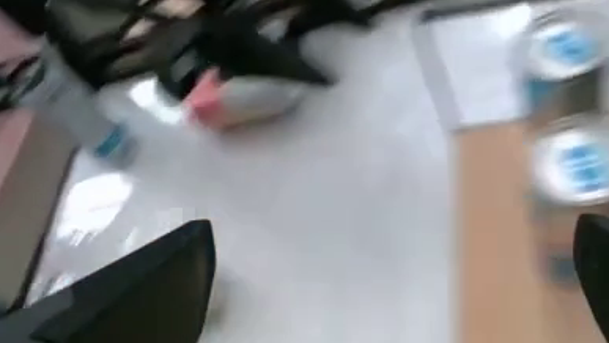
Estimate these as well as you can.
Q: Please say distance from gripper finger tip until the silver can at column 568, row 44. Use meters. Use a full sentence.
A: Distance from the claw tips to the silver can at column 568, row 44 is estimated at 0.236 m.
